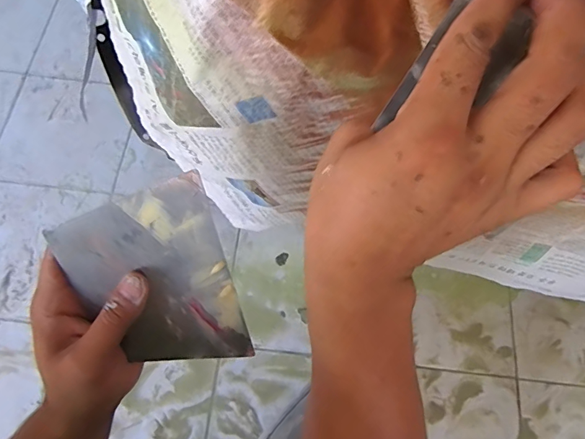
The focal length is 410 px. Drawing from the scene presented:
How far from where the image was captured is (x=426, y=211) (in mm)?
171

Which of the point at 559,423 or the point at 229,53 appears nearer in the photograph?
the point at 229,53

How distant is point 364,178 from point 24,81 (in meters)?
1.178

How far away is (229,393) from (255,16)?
2.432ft

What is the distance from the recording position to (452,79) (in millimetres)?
157

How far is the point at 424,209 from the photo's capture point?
17.1 centimetres

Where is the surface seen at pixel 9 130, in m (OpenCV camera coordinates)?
(-0.685, -0.215, 1.000)

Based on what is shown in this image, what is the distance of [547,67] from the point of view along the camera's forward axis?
149 mm

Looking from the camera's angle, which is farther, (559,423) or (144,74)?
(559,423)

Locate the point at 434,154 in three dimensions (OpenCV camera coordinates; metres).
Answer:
(0.054, -0.025, 0.157)

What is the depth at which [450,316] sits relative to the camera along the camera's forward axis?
0.868m

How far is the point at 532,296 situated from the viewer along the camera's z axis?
894mm

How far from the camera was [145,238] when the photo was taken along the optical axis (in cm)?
24.9

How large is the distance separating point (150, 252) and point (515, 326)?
85.8 centimetres

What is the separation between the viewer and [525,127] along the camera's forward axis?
0.518 feet

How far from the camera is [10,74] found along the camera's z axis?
3.475 feet

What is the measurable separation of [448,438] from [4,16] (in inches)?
57.92

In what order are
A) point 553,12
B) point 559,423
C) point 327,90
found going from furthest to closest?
point 559,423
point 327,90
point 553,12

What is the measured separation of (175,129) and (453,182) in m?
0.260

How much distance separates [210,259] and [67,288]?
92 millimetres

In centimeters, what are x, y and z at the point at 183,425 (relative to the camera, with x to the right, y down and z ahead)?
(-20.9, 39.3, 78.9)

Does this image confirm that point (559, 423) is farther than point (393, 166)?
Yes

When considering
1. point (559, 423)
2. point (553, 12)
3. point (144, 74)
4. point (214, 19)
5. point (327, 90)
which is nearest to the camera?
point (553, 12)
